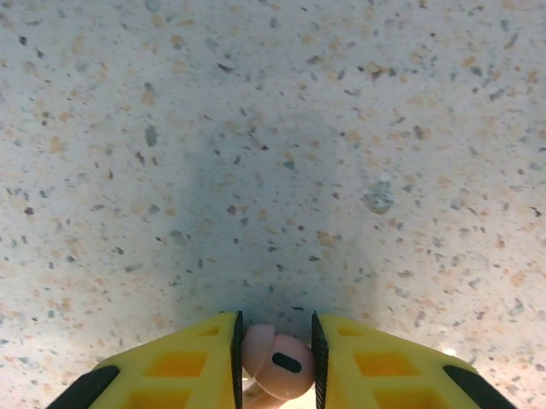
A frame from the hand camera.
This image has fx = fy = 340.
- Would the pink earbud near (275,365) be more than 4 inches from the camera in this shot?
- No
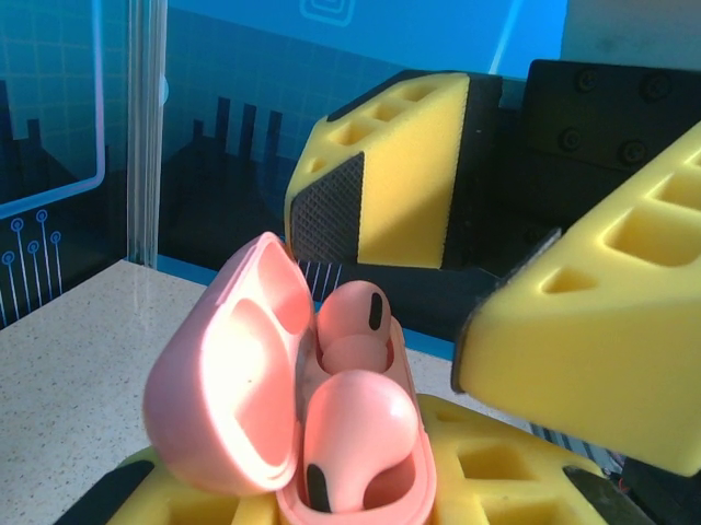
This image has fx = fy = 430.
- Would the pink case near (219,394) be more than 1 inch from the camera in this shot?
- Yes
